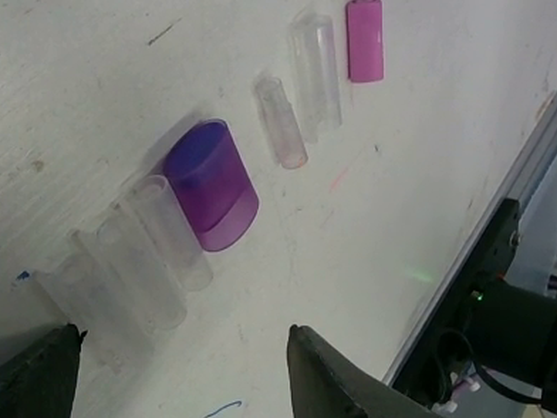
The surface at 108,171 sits 0.14 m from the camera.
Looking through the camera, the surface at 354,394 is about 0.10 m away.
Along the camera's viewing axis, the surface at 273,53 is 0.19 m out.
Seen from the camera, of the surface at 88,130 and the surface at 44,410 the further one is the surface at 88,130.
